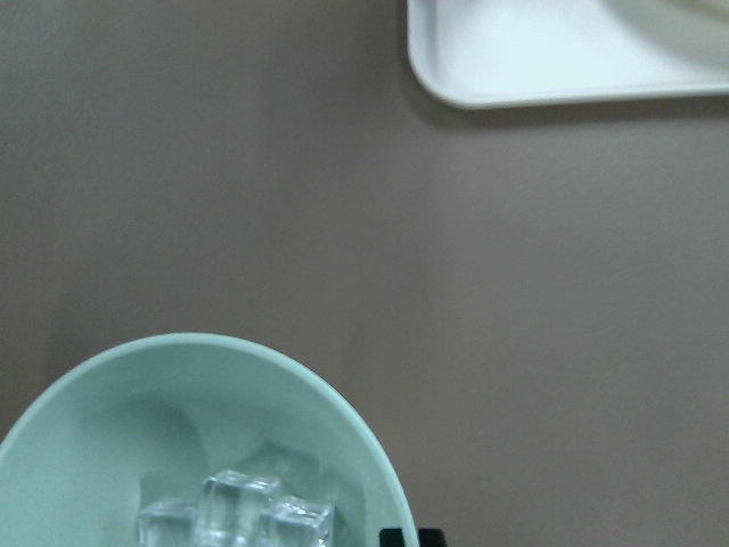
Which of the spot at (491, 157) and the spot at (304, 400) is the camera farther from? The spot at (491, 157), I'd say.
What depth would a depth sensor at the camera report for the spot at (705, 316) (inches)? It's about 9.6 inches away.
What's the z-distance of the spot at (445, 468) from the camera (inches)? Roughly 9.6 inches from the viewpoint.
